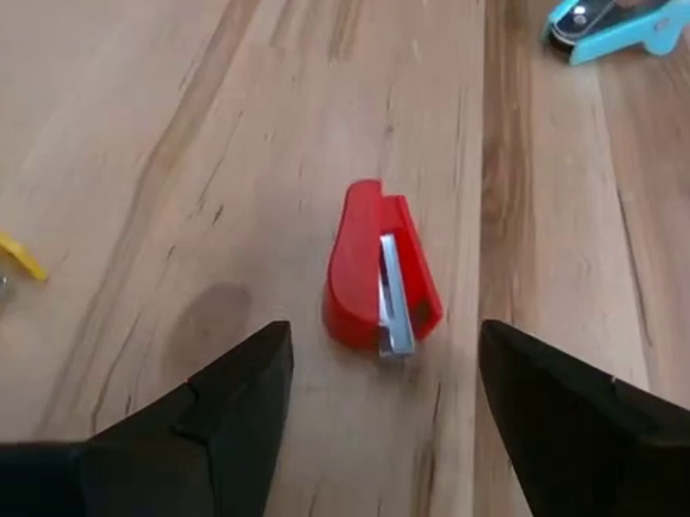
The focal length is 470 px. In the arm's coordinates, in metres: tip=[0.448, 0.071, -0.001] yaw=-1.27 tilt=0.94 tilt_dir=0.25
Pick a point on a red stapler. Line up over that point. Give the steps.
Red stapler: at (378, 289)
Where the gripper would land: (392, 338)
Error right in the image ~ -0.004 m
Error up in the image ~ 0.007 m
Image right, in the arm's axes = (cos(yaw), sin(yaw)) = (cos(-1.27), sin(-1.27)) = (0.296, -0.955)
Image up, in the arm's axes = (-sin(yaw), cos(yaw)) = (0.955, 0.296)
Move = error right * image right + error up * image up = -0.004 * (0.296, -0.955) + 0.007 * (0.955, 0.296) = (0.006, 0.006) m
Goal = tip + move = (0.448, 0.071) + (0.006, 0.006) = (0.454, 0.077) m
Distance to move = sqrt(0.006**2 + 0.006**2) = 0.008 m
Already lined up (within 0.02 m)? 0.008 < 0.02, so yes
